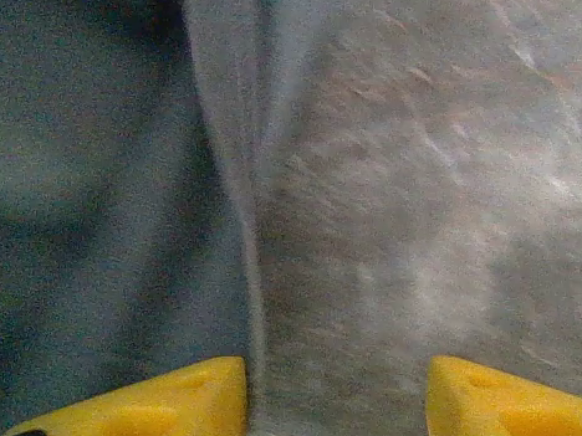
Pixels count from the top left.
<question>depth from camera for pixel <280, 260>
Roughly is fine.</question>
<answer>About 13 centimeters</answer>
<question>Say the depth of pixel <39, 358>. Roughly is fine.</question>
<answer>About 15 centimeters</answer>
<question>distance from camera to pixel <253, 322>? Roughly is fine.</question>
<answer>About 13 centimeters</answer>
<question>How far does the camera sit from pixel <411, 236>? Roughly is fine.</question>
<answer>About 11 centimeters</answer>
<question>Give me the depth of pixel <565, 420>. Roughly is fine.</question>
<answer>About 7 centimeters</answer>
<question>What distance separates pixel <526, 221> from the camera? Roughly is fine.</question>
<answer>About 10 centimeters</answer>
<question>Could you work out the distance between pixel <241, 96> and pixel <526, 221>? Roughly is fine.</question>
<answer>About 8 centimeters</answer>
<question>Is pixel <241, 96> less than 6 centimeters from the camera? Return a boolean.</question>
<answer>False</answer>
